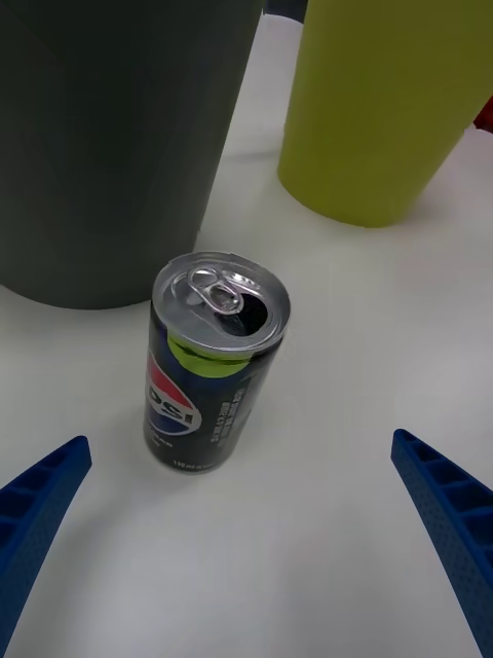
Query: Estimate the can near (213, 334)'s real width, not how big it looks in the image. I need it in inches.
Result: I'd estimate 1.8 inches.
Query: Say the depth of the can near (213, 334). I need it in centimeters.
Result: Roughly 13.9 centimeters from the viewpoint.
